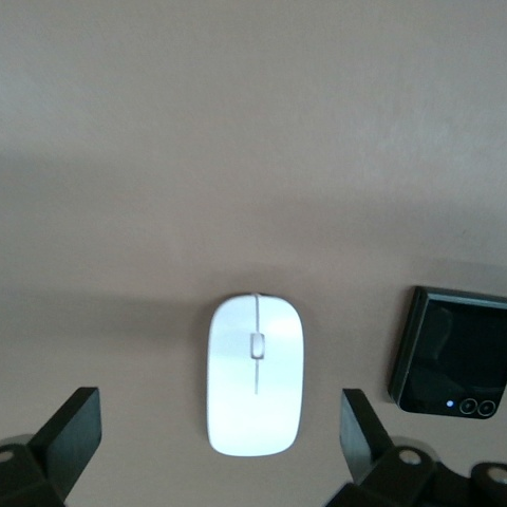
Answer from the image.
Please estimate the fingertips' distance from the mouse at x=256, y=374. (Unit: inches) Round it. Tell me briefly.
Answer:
About 3in from the mouse at x=256, y=374.
